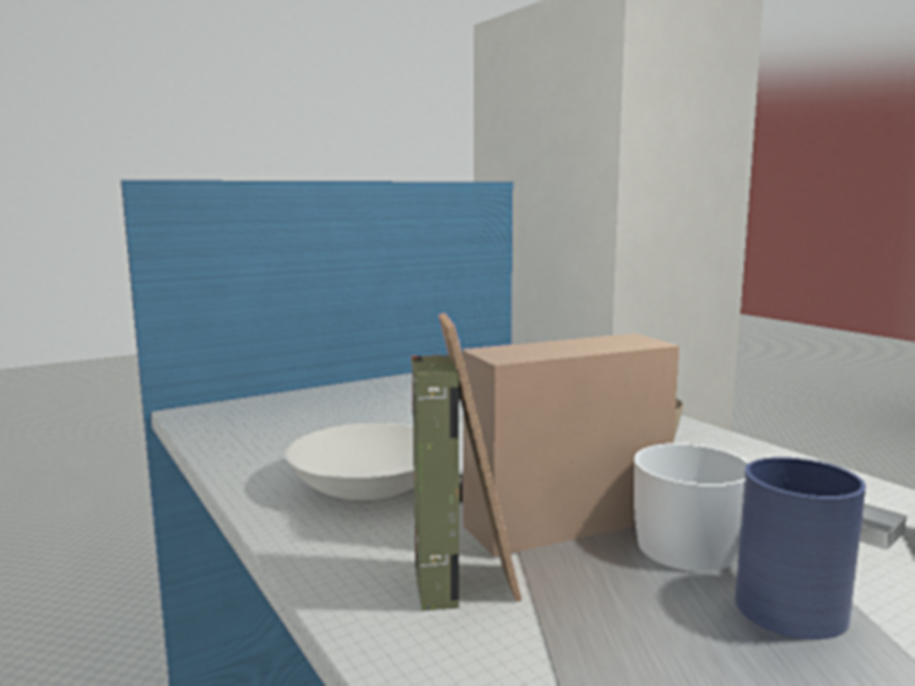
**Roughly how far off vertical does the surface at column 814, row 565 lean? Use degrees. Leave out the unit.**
0

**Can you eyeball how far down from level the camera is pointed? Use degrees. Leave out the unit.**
12

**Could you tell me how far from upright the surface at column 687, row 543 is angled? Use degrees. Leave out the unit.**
7

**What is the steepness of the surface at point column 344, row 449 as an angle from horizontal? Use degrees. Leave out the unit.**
46

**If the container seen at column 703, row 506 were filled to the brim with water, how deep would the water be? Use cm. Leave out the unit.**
8

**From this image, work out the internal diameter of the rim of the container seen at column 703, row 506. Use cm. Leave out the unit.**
10

